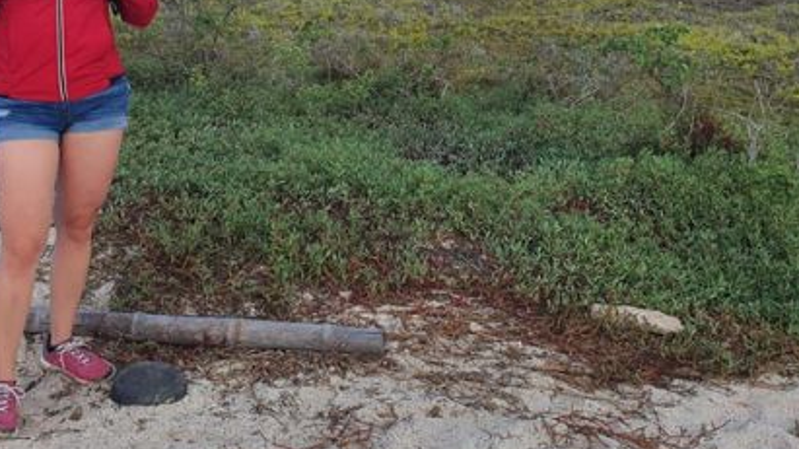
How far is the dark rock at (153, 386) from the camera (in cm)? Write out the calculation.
Edges: (110, 384), (187, 384)
Actual size: about 27.4 cm
Size in the image = 187 - 110 = 77 px
Focal length: about 1070 px
Distance = focal length * actual size / size in the image = 1070 * 27.4 / 77 = 380.8 cm
